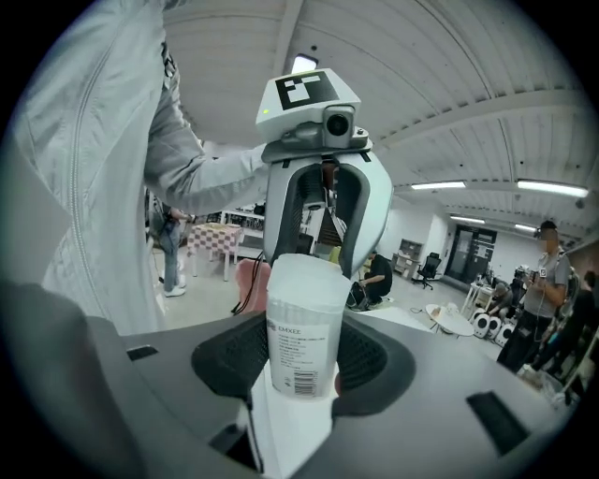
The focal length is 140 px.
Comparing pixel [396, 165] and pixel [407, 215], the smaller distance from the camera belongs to pixel [396, 165].
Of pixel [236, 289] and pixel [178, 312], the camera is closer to pixel [178, 312].
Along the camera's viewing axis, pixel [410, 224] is 14.8 ft out.
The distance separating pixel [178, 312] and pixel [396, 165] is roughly 16.6 ft.
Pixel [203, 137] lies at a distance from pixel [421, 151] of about 18.6 ft.
